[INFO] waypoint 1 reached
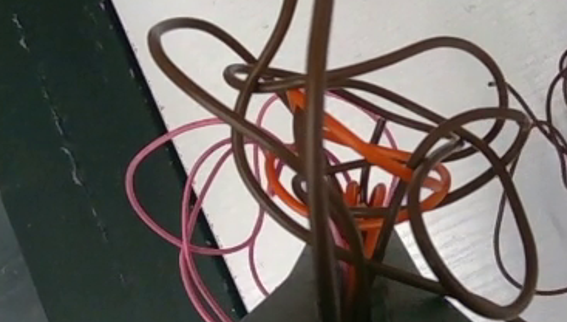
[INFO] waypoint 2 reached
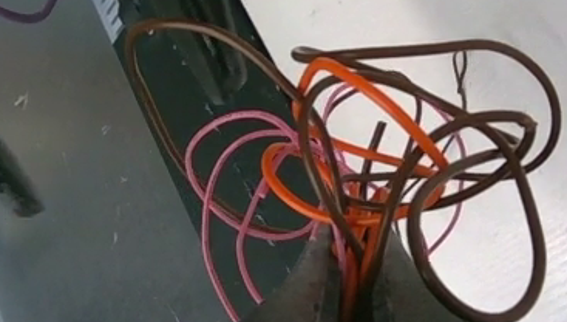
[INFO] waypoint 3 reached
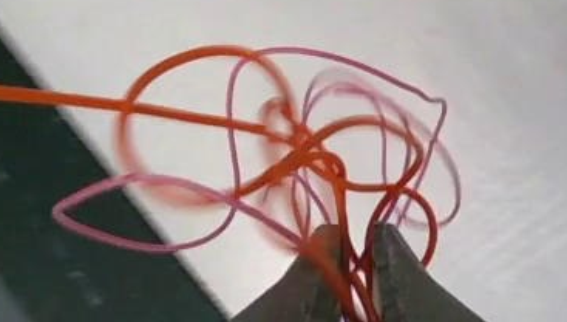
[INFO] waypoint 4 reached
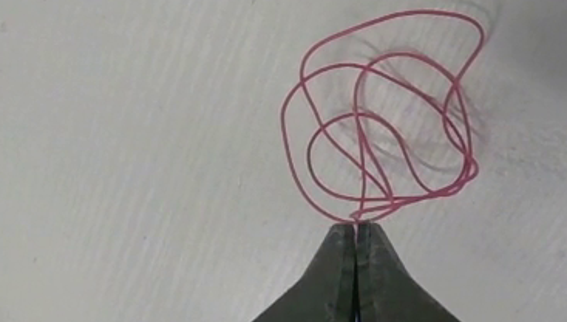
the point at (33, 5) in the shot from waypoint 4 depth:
0.27m.
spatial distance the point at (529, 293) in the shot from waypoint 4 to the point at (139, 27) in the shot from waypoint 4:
0.17m.
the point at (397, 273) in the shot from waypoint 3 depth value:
0.11m.
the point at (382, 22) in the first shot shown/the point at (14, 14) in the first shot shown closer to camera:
The point at (382, 22) in the first shot shown.
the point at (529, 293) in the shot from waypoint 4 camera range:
0.23m.
